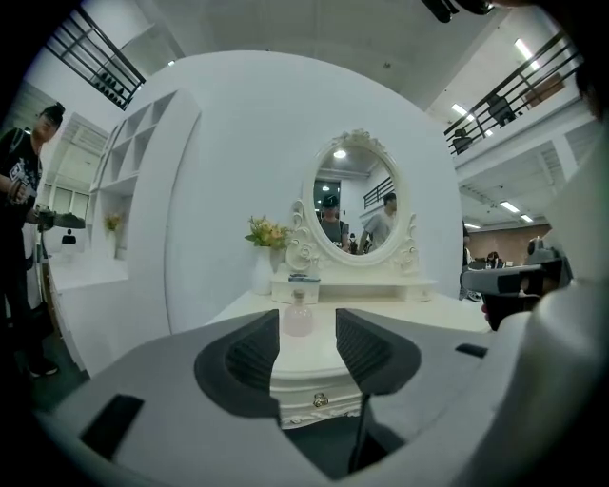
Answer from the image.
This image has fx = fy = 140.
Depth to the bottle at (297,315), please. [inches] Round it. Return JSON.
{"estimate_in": 12}
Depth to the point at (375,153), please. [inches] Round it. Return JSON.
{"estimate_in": 26}
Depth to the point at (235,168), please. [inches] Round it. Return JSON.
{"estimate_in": 26}
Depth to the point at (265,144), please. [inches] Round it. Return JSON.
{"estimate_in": 26}
